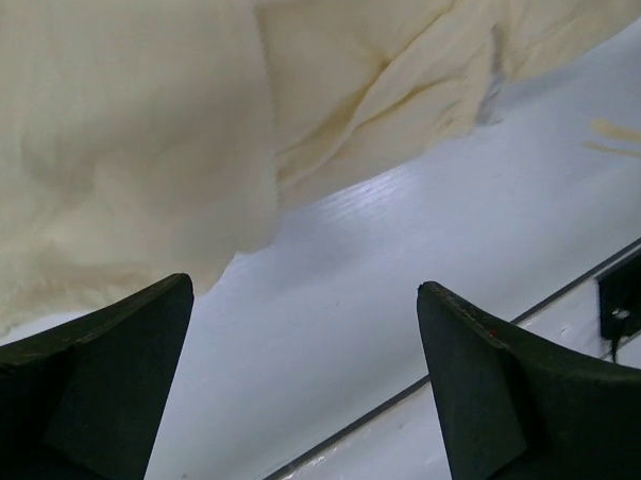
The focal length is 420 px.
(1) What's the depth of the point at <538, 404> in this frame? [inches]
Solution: 2.7
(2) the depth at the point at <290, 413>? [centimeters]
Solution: 30.3
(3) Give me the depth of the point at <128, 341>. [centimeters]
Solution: 10.3
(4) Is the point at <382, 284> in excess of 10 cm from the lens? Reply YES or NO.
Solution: YES
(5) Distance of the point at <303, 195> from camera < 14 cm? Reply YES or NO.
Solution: NO
